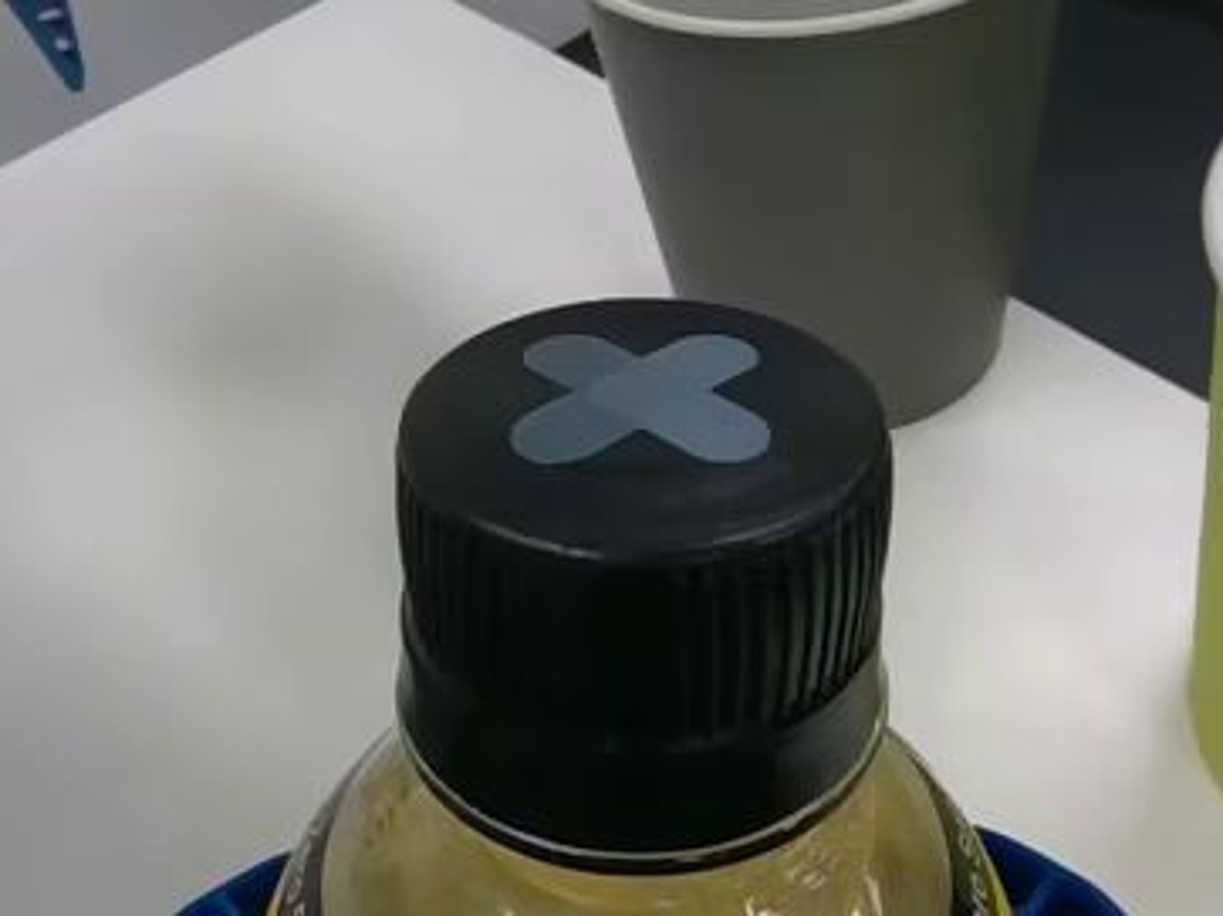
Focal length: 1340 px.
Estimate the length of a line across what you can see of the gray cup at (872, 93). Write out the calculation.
True size ~ 17.6 cm
Edges: (594, 35), (1034, 127)
Size in pixels = sqrt((1034 - 594)**2 + (127 - 35)**2) = 450 px
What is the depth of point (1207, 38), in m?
2.078
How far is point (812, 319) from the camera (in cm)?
56.4
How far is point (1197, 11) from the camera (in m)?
2.137
